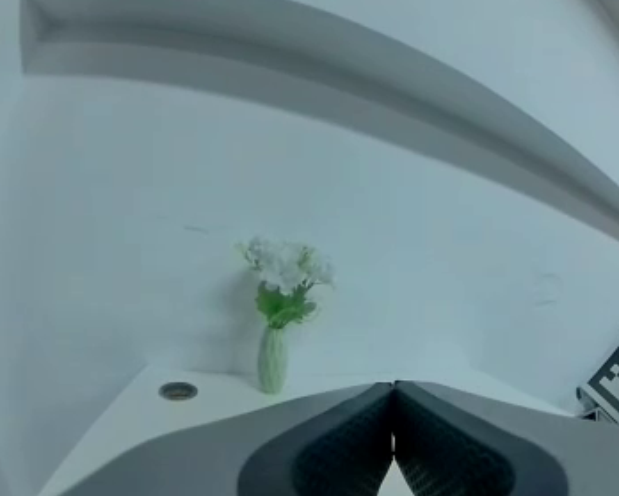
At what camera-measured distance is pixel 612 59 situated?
68.1 cm

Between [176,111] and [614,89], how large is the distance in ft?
6.10

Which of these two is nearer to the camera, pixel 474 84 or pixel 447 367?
pixel 474 84

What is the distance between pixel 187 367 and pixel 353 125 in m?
0.67

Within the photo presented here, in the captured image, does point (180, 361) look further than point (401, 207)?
No

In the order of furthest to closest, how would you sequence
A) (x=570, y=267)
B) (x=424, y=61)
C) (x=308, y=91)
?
(x=570, y=267)
(x=308, y=91)
(x=424, y=61)

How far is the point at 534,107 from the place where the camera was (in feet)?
1.74

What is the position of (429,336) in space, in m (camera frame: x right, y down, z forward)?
(0.307, 0.243, 0.644)

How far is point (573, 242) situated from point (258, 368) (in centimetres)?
121.5

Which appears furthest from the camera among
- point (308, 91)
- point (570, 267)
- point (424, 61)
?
point (570, 267)

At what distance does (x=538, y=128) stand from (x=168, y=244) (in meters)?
1.02

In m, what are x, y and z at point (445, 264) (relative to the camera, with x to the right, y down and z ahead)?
(0.358, 0.045, 0.651)

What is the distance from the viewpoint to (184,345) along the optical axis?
56.7 cm

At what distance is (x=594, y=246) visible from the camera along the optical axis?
0.78m

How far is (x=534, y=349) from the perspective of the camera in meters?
0.71

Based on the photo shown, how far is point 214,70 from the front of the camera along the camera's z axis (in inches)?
23.17

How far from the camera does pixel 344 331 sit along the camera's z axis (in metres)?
0.61

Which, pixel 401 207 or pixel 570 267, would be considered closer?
pixel 401 207

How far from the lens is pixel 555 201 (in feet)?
2.40

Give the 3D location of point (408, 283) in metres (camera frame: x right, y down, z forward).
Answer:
(0.242, 0.091, 0.635)

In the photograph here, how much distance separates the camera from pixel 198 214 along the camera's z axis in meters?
0.58

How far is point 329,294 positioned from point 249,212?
0.25 m

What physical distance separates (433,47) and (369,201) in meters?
0.40
